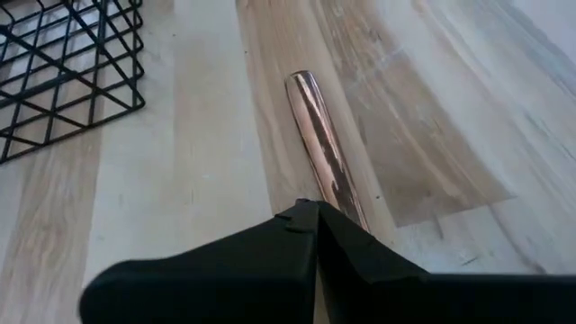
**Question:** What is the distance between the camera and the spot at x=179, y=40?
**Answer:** 19.0 centimeters

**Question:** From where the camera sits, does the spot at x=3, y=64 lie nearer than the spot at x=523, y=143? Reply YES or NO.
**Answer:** NO

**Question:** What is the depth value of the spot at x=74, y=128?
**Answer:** 17.4 centimeters

